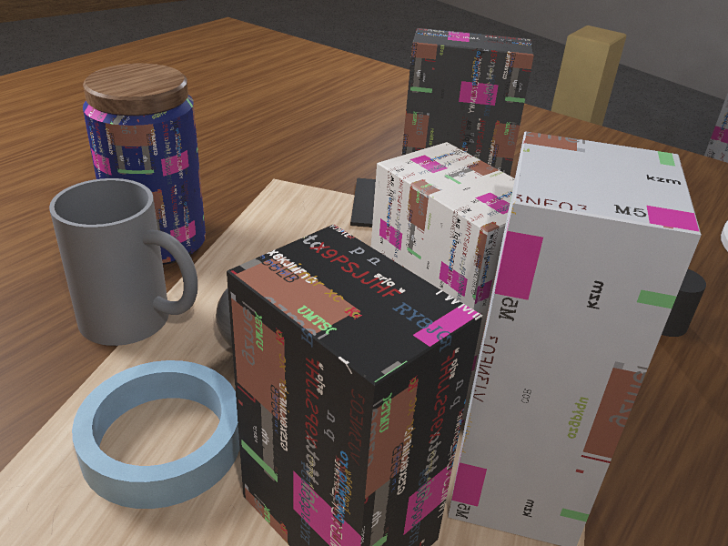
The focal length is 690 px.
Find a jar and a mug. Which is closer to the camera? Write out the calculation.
Jar: at (149, 142), depth ≈ 51.8 cm
Mug: at (117, 260), depth ≈ 46.2 cm
Comparison: 46.2 < 51.8
Answer: mug
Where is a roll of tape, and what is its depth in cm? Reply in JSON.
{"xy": [166, 477], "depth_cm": 38.2}
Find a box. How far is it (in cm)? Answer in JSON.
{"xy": [570, 329], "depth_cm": 30.4}
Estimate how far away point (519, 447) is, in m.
0.352
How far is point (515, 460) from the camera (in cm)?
35.8
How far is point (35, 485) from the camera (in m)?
0.401
